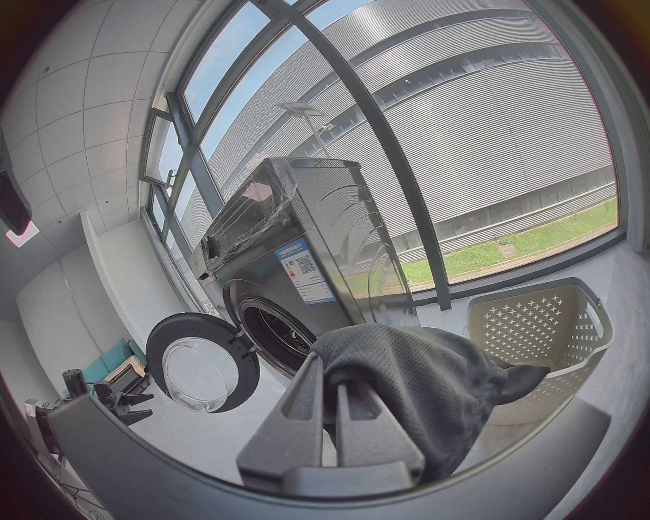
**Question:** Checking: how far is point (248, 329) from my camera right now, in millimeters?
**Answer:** The camera is 545 millimeters from point (248, 329).

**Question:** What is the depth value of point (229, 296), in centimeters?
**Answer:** Somewhere near 49.6 centimeters.

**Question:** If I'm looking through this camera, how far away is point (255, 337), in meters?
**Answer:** I'd estimate 0.560 meters.

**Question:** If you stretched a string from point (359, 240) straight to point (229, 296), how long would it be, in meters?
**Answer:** They're about 0.420 meters apart.

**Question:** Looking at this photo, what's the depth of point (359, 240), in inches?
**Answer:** About 14.1 inches.

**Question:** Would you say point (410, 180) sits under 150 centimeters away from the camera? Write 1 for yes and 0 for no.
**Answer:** 1

